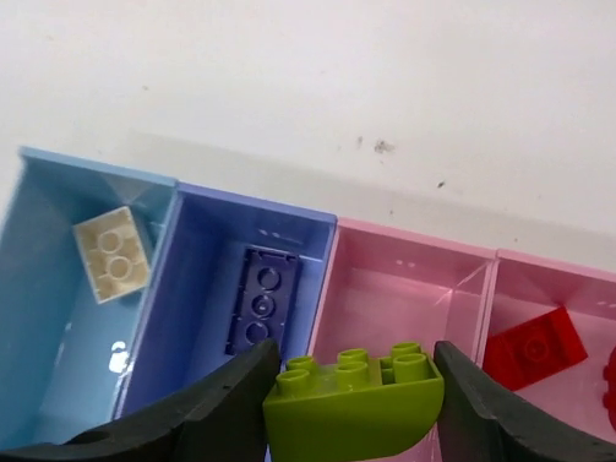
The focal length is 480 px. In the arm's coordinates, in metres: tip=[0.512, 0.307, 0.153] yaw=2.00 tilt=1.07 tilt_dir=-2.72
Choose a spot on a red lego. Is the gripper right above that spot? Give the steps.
Red lego: at (543, 346)
Spot straight below the gripper: (354, 352)
Offset right in the image ≈ 0.101 m
Offset up in the image ≈ 0.011 m
Image right, in the arm's axes = (cos(yaw), sin(yaw)) = (cos(2.00), sin(2.00)) = (-0.416, 0.909)
Image up, in the arm's axes = (-sin(yaw), cos(yaw)) = (-0.909, -0.416)
Move = offset right × image right + offset up × image up = 0.101 × (-0.416, 0.909) + 0.011 × (-0.909, -0.416) = (-0.052, 0.087) m
Goal = tip + move = (0.512, 0.307) + (-0.052, 0.087) = (0.460, 0.394) m
Length of the move = √((-0.052)² + 0.087²) = 0.101 m
Lined up (within 0.02 m)? 0.101 ≥ 0.02, so no
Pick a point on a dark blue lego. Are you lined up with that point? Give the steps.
Dark blue lego: at (271, 272)
Spot straight below the gripper: (354, 352)
Offset right in the image ≈ -0.052 m
Offset up in the image ≈ 0.053 m
Image right, in the arm's axes = (cos(yaw), sin(yaw)) = (cos(2.00), sin(2.00)) = (-0.416, 0.909)
Image up, in the arm's axes = (-sin(yaw), cos(yaw)) = (-0.909, -0.416)
Move = offset right × image right + offset up × image up = -0.052 × (-0.416, 0.909) + 0.053 × (-0.909, -0.416) = (-0.027, -0.069) m
Goal = tip + move = (0.512, 0.307) + (-0.027, -0.069) = (0.485, 0.238) m
Length of the move = √((-0.027)² + (-0.069)²) = 0.074 m
Lined up (within 0.02 m)? 0.074 ≥ 0.02, so no
